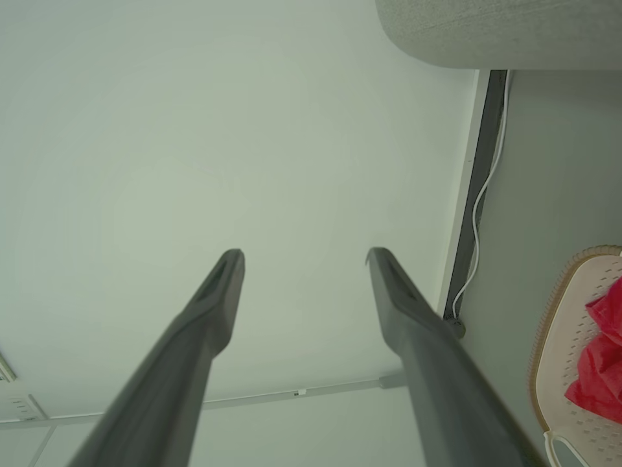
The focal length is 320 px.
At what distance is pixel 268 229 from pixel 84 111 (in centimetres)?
37.3

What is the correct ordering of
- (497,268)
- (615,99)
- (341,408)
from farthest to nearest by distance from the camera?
(341,408) → (497,268) → (615,99)

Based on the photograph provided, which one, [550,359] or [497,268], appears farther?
[497,268]

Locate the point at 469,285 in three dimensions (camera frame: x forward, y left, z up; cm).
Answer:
(75.0, -36.4, -11.8)

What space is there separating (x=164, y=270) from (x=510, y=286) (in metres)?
0.685

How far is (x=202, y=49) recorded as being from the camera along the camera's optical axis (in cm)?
48.3

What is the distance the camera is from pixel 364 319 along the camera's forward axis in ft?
2.601

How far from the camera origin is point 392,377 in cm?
87.3

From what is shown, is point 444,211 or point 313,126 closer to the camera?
point 313,126

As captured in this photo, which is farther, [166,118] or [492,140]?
[492,140]

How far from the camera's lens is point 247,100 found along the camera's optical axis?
1.729ft

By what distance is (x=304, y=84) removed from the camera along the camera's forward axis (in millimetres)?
529

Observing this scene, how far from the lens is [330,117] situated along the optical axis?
0.560 metres

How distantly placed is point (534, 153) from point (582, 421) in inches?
15.07

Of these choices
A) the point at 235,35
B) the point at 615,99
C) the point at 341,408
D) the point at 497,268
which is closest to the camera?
the point at 615,99

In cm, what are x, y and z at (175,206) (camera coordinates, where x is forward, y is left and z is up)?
(59.6, 25.5, 5.1)

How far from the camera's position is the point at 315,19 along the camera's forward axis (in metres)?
0.488

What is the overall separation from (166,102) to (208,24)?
5.36 inches

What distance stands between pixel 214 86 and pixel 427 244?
1.741 ft

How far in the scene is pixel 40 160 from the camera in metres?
0.525

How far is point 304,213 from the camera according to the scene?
0.639m

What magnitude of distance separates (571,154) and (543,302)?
0.243 meters

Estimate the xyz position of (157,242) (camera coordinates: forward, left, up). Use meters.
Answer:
(0.625, 0.306, -0.018)
